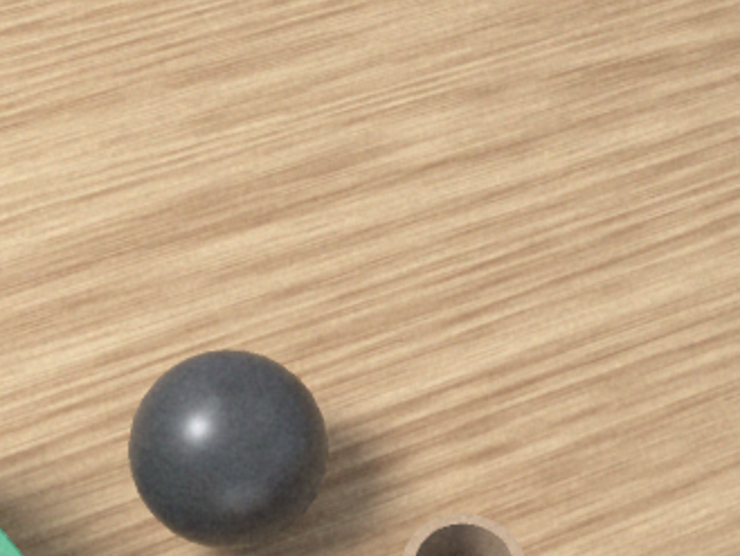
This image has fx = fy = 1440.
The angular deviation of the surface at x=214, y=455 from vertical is 54 deg.
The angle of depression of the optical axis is 51 deg.
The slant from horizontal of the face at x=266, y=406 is 26 deg.
